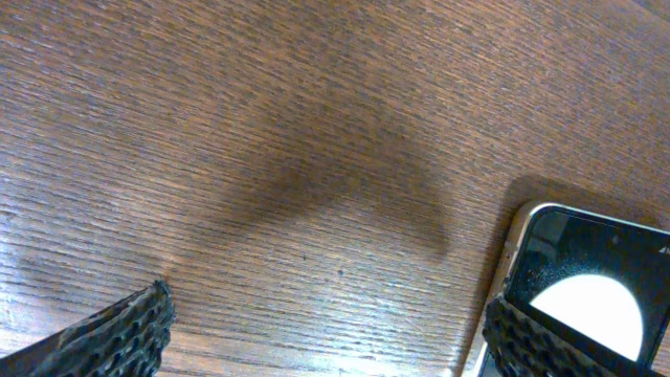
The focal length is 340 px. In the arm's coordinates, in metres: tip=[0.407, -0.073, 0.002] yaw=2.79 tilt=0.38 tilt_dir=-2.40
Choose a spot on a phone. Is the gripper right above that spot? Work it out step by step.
Phone: pixel (582, 276)
Where the gripper would land: (325, 291)
Offset right in the image ≈ 0.093 m
Offset up in the image ≈ 0.000 m
Image right, in the arm's axes = (cos(yaw), sin(yaw)) = (cos(2.79), sin(2.79)) = (-0.939, 0.344)
Image up, in the arm's axes = (-sin(yaw), cos(yaw)) = (-0.344, -0.939)
Move = offset right · image right + offset up · image up = 0.093 · (-0.939, 0.344) + 0.000 · (-0.344, -0.939) = (-0.087, 0.032) m
Goal = tip + move = (0.407, -0.073) + (-0.087, 0.032) = (0.320, -0.041) m
Distance to move = √((-0.087)² + 0.032²) = 0.093 m
Lined up (within 0.02 m)? 0.093 ≥ 0.02, so no
